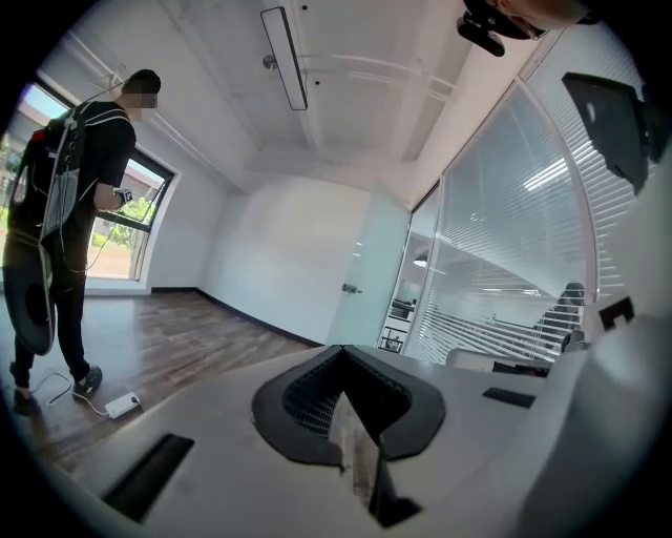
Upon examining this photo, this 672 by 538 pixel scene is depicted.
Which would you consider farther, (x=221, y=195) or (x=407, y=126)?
(x=221, y=195)

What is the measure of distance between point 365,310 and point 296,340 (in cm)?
120.7

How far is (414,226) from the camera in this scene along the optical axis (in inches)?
91.06

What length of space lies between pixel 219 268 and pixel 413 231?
10.856 ft

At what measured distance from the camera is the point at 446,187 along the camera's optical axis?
1170 millimetres

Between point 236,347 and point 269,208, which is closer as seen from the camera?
point 236,347

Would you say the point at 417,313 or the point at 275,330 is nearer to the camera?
the point at 417,313

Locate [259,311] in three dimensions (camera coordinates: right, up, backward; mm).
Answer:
(-1245, -713, -2297)

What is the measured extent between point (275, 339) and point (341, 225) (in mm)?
1915

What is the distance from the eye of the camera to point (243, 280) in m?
2.35

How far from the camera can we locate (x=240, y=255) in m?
2.39

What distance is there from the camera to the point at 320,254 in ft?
7.50

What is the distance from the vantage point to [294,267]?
90.59 inches

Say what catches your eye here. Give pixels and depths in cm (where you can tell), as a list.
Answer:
- small metal handle (350, 288): 162.1 cm
- glass door (375, 272)
- person (75, 209)

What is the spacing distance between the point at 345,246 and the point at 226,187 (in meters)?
2.44

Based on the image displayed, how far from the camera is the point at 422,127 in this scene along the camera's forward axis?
5.747ft

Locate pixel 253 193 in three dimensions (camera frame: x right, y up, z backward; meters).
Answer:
(-1.509, 1.285, -2.465)

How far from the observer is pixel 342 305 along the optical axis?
159.1 cm
